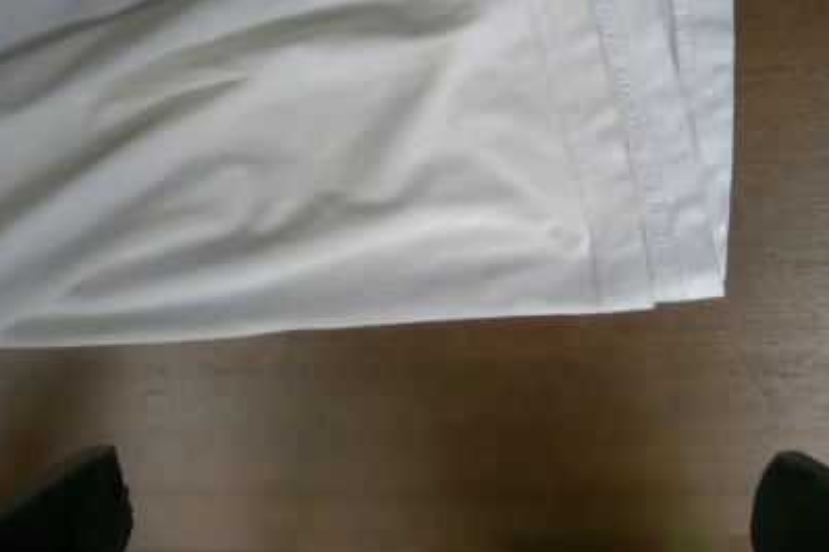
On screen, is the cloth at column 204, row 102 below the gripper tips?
No.
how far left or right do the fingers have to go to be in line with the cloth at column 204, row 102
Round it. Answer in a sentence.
Lining my fingers up with the cloth takes a sideways move of 10 centimeters left.
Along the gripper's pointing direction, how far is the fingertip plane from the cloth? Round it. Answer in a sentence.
The forward offset of the cloth from the gripper's fingertips along the gripper's axis is 20 centimeters.
